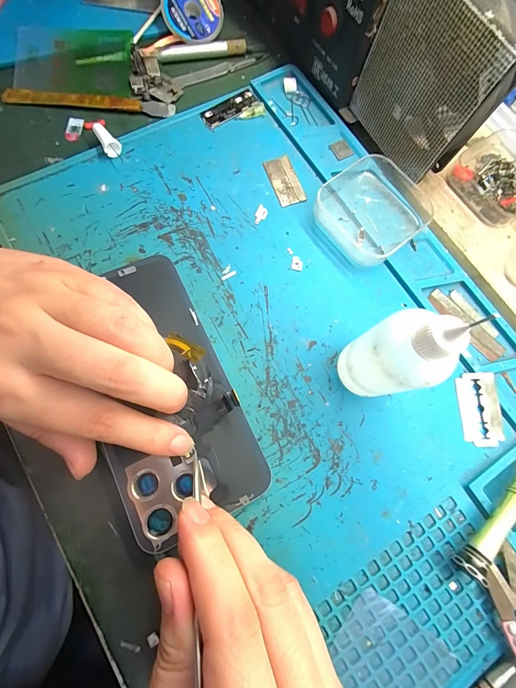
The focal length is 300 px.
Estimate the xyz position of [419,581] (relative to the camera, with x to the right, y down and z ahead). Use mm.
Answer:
(85, 125, 158)

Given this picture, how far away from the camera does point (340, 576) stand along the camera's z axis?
156 millimetres

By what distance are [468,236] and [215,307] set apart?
0.625 feet

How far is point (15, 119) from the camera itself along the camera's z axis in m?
0.215

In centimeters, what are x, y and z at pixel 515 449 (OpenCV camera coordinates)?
(15.0, 6.1, 17.3)

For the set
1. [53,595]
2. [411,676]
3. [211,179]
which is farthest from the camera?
[53,595]

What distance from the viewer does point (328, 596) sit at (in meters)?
0.154

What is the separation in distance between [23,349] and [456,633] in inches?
9.64

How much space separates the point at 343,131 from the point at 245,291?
0.147 m

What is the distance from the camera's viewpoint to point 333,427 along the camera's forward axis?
174 mm

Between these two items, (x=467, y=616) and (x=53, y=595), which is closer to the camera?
(x=467, y=616)

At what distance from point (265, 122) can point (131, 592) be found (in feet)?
1.005

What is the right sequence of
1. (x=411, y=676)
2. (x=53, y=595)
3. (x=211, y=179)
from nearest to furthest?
1. (x=411, y=676)
2. (x=211, y=179)
3. (x=53, y=595)

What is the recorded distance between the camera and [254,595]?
4.40 inches

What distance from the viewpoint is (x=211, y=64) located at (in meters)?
0.234

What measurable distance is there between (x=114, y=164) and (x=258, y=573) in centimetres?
25.3

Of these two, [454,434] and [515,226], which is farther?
[515,226]

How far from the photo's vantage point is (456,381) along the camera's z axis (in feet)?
0.603

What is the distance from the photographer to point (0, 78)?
22.0 cm

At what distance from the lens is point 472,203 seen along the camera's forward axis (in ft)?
0.726

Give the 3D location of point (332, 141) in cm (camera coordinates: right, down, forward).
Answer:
(5.4, -14.8, 21.9)

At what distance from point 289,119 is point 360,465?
24.6 centimetres

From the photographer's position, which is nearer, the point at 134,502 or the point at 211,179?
the point at 134,502
